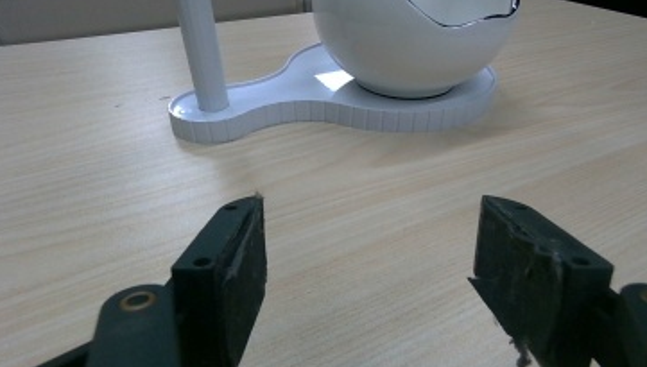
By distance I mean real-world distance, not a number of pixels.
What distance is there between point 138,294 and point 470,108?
24.6cm

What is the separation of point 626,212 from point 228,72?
0.297 m

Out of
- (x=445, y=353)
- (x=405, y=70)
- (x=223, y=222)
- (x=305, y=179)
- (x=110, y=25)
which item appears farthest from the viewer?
(x=110, y=25)

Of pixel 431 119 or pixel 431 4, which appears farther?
pixel 431 4

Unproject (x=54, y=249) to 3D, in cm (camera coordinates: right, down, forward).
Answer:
(-11.0, 2.7, 16.2)

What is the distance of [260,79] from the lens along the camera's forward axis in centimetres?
28.7

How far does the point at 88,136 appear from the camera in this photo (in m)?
0.244

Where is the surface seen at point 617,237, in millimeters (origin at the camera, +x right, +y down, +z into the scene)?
(137, 25, 173)

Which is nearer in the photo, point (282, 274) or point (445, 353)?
point (445, 353)

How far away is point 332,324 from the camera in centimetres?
13.4

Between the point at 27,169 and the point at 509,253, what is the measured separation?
0.775 feet

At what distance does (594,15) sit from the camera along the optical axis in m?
0.517

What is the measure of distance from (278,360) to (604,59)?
1.397ft

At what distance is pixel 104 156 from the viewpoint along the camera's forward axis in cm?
22.4

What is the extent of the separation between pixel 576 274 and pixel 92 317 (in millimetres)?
146

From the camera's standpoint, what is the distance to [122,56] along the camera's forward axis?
0.374 m

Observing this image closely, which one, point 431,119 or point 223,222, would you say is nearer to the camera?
point 223,222

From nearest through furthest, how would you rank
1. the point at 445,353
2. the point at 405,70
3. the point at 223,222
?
the point at 223,222 → the point at 445,353 → the point at 405,70

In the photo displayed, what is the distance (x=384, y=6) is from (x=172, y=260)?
16.6 centimetres

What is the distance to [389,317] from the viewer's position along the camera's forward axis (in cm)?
13.7

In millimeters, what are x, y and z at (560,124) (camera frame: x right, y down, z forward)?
(166, -42, 266)

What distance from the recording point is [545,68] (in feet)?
1.166

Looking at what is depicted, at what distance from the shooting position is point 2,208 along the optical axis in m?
0.183
